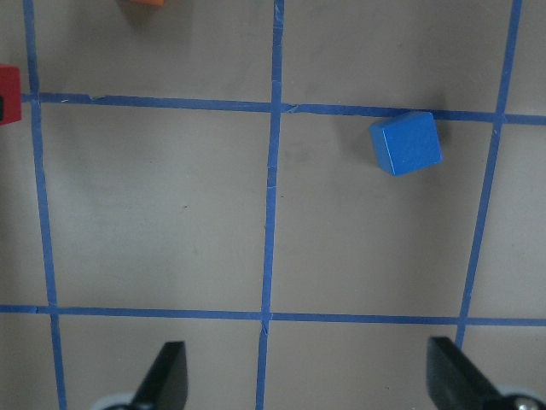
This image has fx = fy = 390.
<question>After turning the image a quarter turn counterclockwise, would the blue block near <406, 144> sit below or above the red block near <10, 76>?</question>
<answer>Above.</answer>
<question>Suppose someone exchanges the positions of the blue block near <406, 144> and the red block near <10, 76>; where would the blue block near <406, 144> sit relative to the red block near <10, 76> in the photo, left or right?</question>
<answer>Left.</answer>
